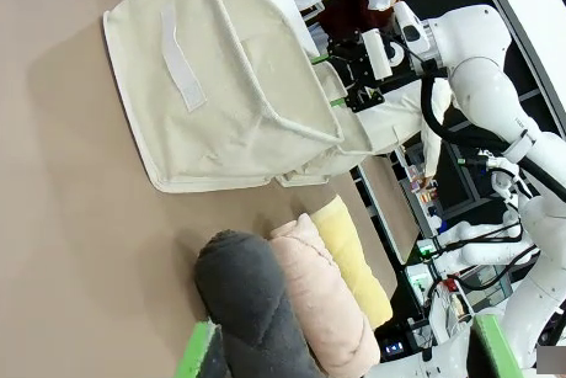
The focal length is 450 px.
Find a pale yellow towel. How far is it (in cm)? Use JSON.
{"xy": [334, 223], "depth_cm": 69.1}
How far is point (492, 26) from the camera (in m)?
0.672
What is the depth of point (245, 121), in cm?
37.5
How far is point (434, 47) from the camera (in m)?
0.688
